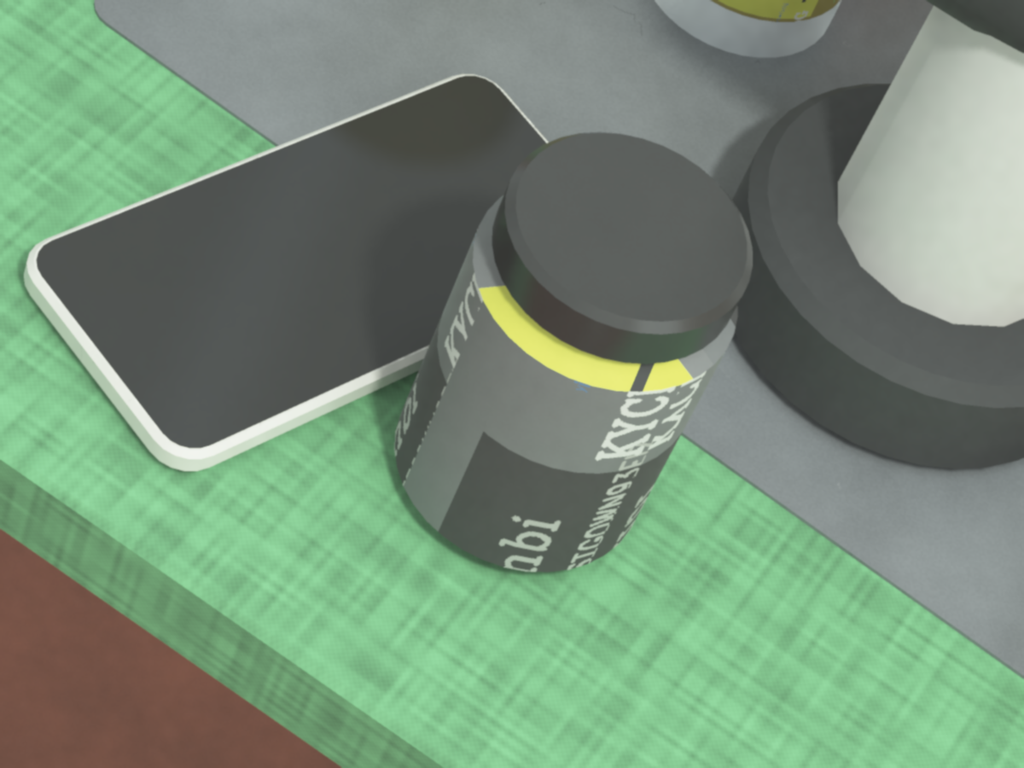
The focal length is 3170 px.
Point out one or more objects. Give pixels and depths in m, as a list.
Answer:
- jar (573,351): 0.708 m

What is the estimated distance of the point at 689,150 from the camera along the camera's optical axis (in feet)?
2.867

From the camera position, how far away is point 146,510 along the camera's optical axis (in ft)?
2.472

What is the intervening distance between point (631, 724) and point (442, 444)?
0.264ft

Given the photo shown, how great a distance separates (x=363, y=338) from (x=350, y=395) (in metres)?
0.017

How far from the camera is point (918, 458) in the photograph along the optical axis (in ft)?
2.692

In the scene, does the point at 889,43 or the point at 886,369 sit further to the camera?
the point at 889,43

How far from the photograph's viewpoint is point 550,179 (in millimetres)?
715

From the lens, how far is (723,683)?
0.769 meters

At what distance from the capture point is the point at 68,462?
75.6cm

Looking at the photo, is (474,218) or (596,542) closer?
(596,542)

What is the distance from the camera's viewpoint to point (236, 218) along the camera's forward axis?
2.637 ft

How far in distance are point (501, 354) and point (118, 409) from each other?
10.6 cm

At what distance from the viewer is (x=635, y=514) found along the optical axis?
77.0 centimetres

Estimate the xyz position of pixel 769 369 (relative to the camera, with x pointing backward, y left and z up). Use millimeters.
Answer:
(-823, -67, 4)

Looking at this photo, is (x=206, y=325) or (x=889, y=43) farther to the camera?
(x=889, y=43)

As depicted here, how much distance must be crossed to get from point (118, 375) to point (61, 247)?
40 mm

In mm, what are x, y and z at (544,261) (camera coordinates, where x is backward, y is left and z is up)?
(-700, -7, 27)
